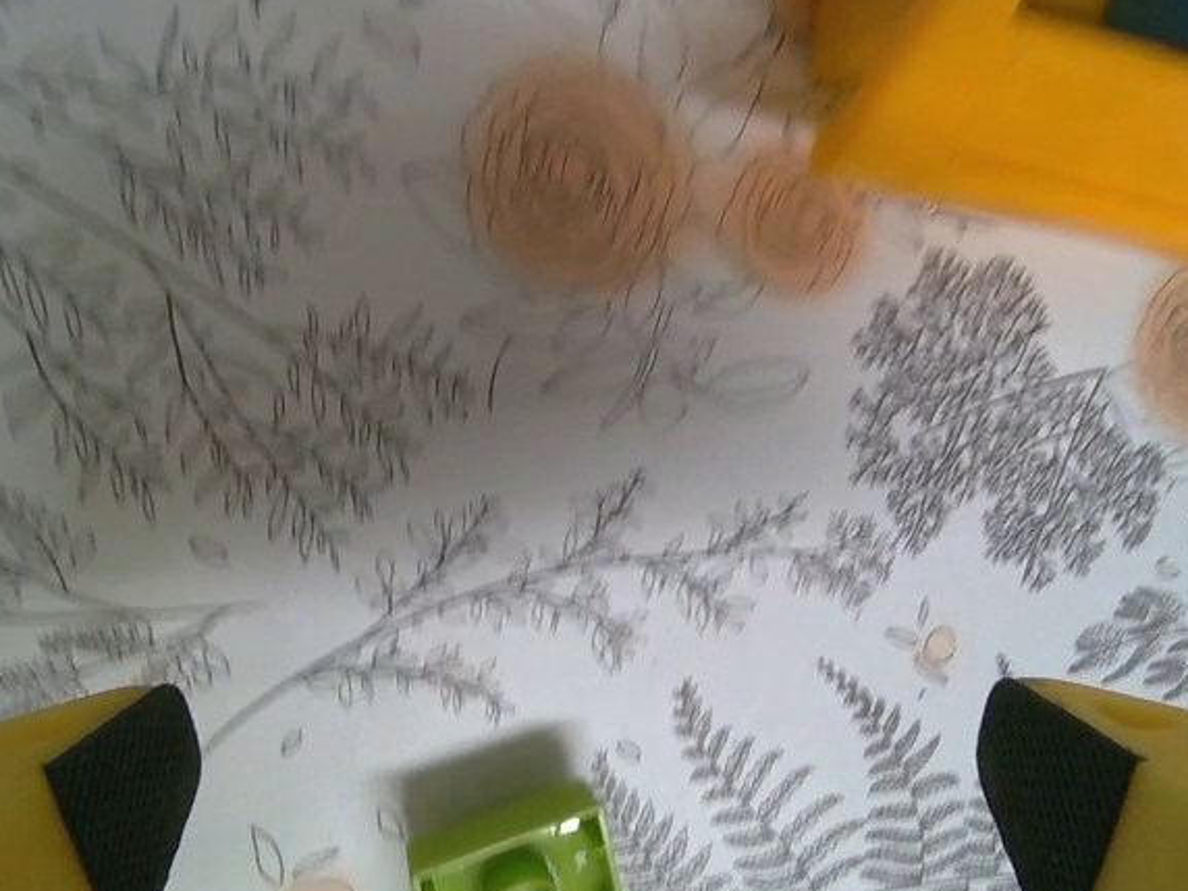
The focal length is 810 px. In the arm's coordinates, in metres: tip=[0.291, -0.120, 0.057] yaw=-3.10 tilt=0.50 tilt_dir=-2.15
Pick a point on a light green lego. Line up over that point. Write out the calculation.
Light green lego: pixel (532, 860)
Going straight down, the gripper lands at: (501, 615)
Error right in the picture: about 0.002 m
Error up in the picture: about -0.038 m
Picture right, in the arm's axes = (cos(yaw), sin(yaw)) = (cos(-3.10), sin(-3.10)) = (-0.999, -0.042)
Picture up, in the arm's axes = (-sin(yaw), cos(yaw)) = (0.042, -0.999)
Move = error right * picture right + error up * picture up = 0.002 * (-0.999, -0.042) + (-0.038) * (0.042, -0.999) = (-0.004, 0.038) m
Target = tip + move = (0.291, -0.120) + (-0.004, 0.038) = (0.287, -0.082) m
Length of the move = sqrt((-0.004)^2 + 0.038^2) = 0.038 m
Lined up before moving (within 0.02 m)? 0.038 >= 0.02, so no
